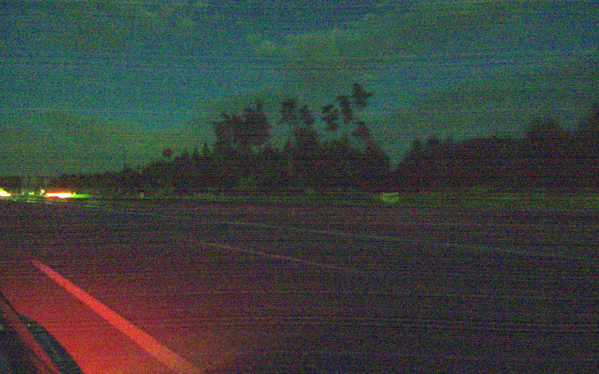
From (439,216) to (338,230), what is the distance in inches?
131

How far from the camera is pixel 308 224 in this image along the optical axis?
12369mm

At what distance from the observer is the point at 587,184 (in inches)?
1577

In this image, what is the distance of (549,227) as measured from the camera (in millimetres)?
7602

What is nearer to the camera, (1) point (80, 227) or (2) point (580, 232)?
(2) point (580, 232)

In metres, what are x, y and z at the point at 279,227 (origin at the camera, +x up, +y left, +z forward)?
(-1.55, 0.60, 12.09)

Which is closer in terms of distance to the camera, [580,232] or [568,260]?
[568,260]

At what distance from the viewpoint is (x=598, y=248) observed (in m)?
6.91

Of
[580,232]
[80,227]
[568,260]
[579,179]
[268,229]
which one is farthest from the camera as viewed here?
[579,179]

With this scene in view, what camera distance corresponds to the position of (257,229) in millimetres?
11422

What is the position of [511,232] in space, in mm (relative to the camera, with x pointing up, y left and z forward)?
(-1182, -5620, 8078)

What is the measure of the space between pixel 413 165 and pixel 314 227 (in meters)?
59.0

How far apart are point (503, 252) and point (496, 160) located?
48108 mm

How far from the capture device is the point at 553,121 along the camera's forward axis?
58244 mm

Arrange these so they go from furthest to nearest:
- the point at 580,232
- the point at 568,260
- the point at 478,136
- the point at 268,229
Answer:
the point at 478,136, the point at 268,229, the point at 580,232, the point at 568,260

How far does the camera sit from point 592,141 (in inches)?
1523

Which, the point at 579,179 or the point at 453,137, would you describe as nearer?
the point at 579,179

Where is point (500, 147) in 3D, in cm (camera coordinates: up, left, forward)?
(530, -2902, 4400)

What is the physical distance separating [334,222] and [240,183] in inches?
2564

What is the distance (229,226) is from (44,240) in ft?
19.5

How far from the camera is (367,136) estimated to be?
77835mm

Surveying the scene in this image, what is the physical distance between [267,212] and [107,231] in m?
6.34

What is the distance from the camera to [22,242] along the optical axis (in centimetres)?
950
